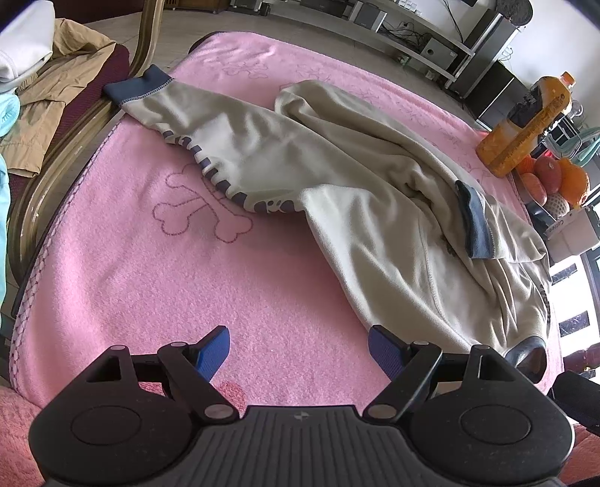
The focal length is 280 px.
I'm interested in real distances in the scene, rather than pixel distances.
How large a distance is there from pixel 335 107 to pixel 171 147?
19.3cm

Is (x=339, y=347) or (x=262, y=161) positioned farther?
(x=262, y=161)

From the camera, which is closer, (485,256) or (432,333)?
(432,333)

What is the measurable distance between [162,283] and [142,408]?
0.14m

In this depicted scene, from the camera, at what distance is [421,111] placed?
18.23 inches

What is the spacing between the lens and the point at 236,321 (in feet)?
0.60

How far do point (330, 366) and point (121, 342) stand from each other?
0.14 metres

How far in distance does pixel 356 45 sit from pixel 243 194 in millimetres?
2315

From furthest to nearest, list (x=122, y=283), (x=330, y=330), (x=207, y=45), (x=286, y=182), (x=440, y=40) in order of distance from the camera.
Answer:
(x=440, y=40) → (x=207, y=45) → (x=286, y=182) → (x=330, y=330) → (x=122, y=283)

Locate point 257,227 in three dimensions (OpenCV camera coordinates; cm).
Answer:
(-3.6, -2.6, 22.0)

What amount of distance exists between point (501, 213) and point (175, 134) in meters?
0.43

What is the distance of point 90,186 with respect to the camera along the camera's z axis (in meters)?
0.18

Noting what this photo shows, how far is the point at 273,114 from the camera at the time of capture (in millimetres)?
272

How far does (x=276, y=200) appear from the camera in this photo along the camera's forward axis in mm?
210

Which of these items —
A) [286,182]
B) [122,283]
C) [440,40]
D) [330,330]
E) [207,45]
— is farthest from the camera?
[440,40]

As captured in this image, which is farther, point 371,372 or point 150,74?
point 150,74

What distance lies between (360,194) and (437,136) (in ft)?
1.03

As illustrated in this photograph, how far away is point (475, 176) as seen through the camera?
412mm

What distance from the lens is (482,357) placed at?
8.0 centimetres

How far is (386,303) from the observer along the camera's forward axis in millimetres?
215

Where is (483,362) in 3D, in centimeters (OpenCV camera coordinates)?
(6.5, 3.6, 8.0)

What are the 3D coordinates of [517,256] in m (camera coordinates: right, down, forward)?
(0.323, -0.006, 0.329)

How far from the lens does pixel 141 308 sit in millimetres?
164
